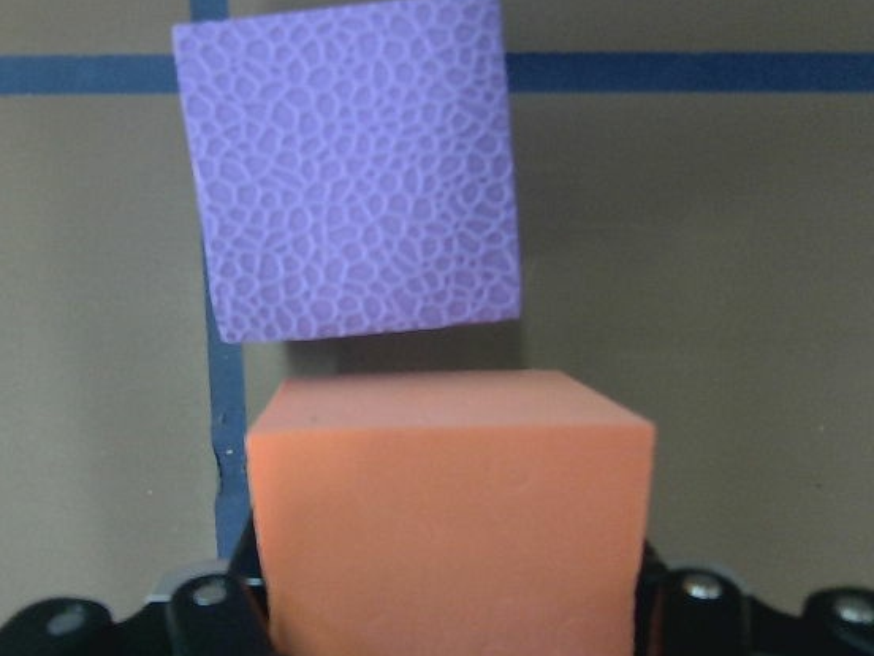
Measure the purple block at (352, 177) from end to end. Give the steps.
Actual size ≈ 5.8 cm
Edges: (334, 8), (370, 332)
Apparent size = √((370 - 334)² + (332 - 8)²) = 326 px
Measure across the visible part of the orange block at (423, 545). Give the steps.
Actual size ≈ 5.9 cm
Edges: (260, 545), (640, 545)
Apparent size = 640 - 260 = 380 px
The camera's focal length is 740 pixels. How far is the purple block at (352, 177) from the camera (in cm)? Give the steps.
Depth = focal length × actual size / apparent size = 740 × 5.8 / 326 = 13.2 cm
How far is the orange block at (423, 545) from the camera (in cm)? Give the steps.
Depth = focal length × actual size / apparent size = 740 × 5.9 / 380 = 11.5 cm
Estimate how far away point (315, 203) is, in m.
0.135
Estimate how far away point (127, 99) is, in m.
0.195
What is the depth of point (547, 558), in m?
0.115
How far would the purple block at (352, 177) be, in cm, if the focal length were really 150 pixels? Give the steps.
Depth = focal length × actual size / apparent size = 150 × 5.8 / 326 = 2.7 cm
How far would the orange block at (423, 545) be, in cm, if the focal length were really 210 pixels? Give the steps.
Depth = focal length × actual size / apparent size = 210 × 5.9 / 380 = 3.3 cm
